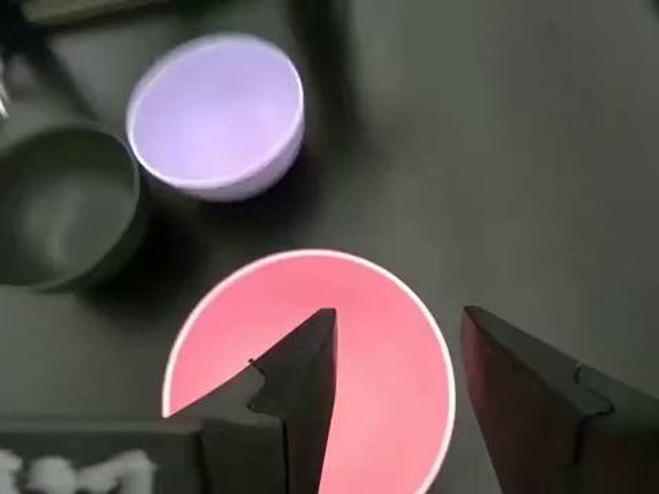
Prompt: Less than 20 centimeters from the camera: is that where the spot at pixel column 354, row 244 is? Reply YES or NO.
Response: NO

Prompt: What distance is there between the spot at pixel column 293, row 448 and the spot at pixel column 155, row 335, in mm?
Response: It's about 351 millimeters.

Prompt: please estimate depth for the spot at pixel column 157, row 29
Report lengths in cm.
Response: Its depth is about 51.0 centimeters.

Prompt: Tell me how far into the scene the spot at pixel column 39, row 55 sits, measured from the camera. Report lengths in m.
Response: Close to 0.524 meters.

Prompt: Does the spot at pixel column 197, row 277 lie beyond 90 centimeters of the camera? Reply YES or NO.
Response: NO

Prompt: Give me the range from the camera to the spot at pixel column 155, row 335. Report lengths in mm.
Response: The camera is 381 millimeters from the spot at pixel column 155, row 335.

